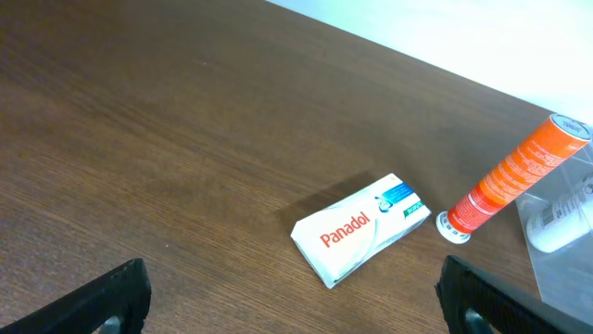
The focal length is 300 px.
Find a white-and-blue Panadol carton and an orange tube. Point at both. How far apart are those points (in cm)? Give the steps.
White-and-blue Panadol carton: at (343, 235), depth ~ 23.1 cm
Orange tube: at (561, 135), depth ~ 19.7 cm
Gap across the image ~ 15.7 cm
Depth gap = 23.1 - 19.7 = 3.4 cm
Straight-line distance = sqrt(gap across the image**2 + depth gap**2) = sqrt(15.7**2 + 3.4**2) = 16.1 cm
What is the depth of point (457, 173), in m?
0.36
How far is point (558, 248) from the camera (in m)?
0.29
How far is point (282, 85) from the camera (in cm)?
39.6
